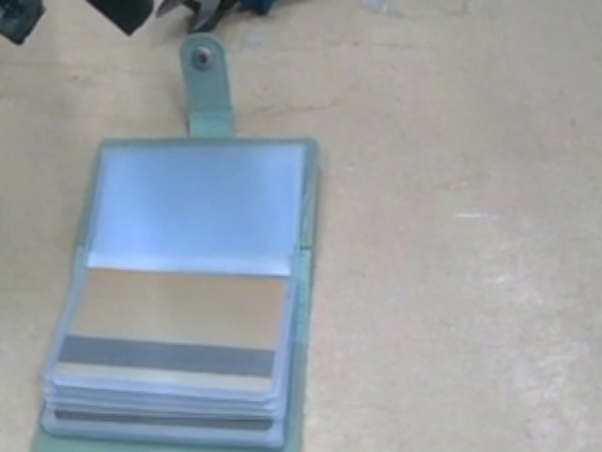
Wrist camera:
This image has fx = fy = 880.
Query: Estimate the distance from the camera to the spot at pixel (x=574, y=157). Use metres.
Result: 0.412
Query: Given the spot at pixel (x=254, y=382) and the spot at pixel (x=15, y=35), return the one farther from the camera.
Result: spot at pixel (x=254, y=382)
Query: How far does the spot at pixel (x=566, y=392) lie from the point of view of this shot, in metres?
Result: 0.347
